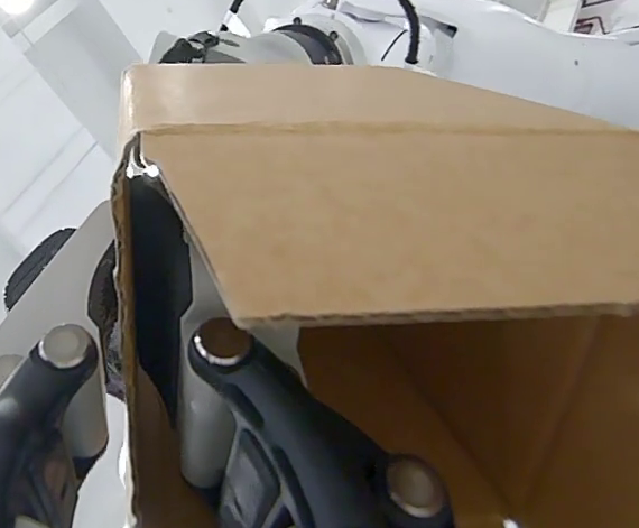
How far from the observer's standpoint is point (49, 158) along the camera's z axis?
2723 millimetres

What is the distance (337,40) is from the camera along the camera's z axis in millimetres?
325

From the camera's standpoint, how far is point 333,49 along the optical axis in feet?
1.046

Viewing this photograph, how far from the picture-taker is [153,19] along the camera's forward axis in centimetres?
342.3

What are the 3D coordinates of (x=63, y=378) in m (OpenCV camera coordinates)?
(-0.043, 0.020, 0.085)

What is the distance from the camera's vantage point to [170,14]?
3.598 m

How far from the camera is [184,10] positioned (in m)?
3.691

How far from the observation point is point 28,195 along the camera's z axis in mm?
2635

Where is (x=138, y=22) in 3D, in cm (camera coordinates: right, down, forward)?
(-117.3, -156.2, 325.1)

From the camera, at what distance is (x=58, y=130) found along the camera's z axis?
2752 millimetres

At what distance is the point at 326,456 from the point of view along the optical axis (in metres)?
0.081
